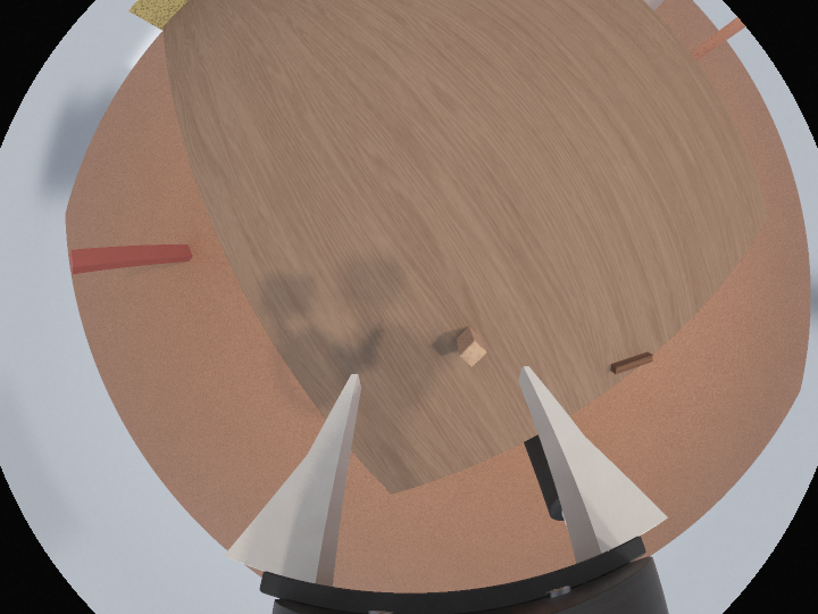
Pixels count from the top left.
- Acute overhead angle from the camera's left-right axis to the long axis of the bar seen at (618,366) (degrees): 12 degrees
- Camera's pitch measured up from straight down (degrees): 12 degrees
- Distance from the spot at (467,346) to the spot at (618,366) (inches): 7.7 inches
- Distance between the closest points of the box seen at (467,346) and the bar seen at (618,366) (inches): 6.8 inches
